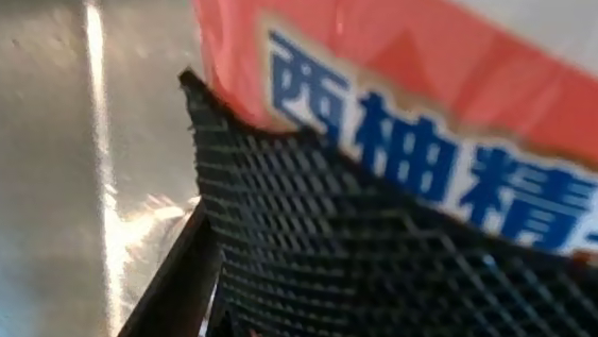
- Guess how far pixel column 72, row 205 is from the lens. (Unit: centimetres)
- 55.0 cm
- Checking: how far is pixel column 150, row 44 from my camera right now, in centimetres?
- 54.9 cm
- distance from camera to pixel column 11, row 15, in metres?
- 0.503 m
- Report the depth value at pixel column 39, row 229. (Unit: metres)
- 0.522 m
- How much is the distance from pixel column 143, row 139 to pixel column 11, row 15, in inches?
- 5.1 in
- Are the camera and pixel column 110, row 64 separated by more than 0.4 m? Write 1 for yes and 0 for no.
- 1
